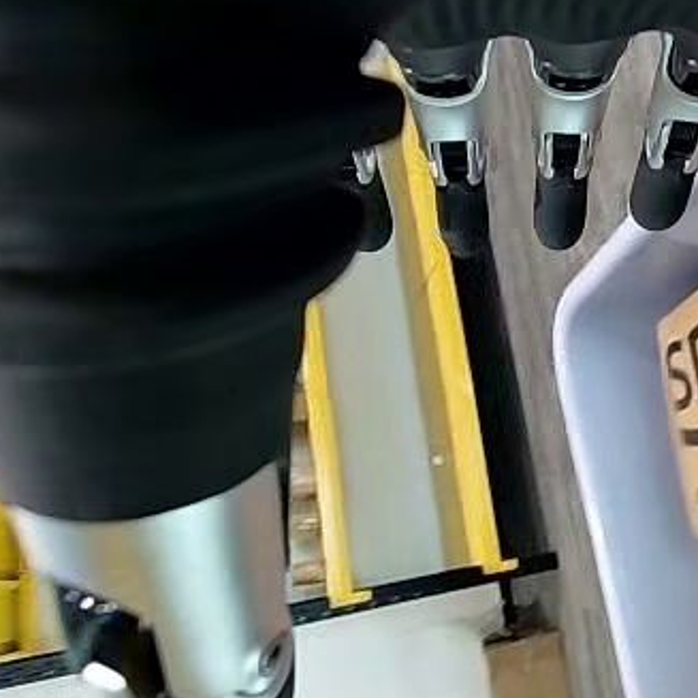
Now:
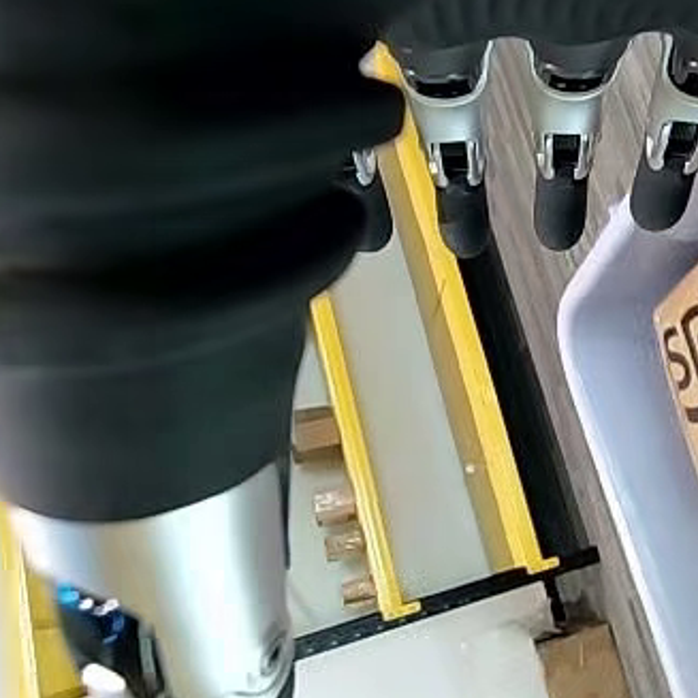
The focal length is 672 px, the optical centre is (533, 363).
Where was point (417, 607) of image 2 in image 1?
[367, 596]
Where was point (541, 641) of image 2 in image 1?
[489, 643]
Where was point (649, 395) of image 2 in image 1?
[644, 412]
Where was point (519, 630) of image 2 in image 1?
[469, 630]
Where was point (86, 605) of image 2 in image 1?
on the gripper
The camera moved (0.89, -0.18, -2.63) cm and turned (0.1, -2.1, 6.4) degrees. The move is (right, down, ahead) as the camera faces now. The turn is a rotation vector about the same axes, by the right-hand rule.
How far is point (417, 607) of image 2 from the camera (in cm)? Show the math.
In image 1: (367, 596)
Lens distortion: small
With the camera's turn undone = (367, 596) rotated by (-0.1, 2.1, -6.4) degrees = (420, 611)
Disparity in y = 611 - 607 = 4 px, too small to triangulate
Depth by eye ≈ 120.2 cm
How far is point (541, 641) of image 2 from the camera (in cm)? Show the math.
In image 1: (489, 643)
Lens distortion: small
With the camera's turn undone = (489, 643) rotated by (-0.1, 2.1, -6.4) degrees = (545, 646)
Disparity in y = 646 - 641 = 5 px, too small to triangulate
Depth by eye ≈ 121.9 cm
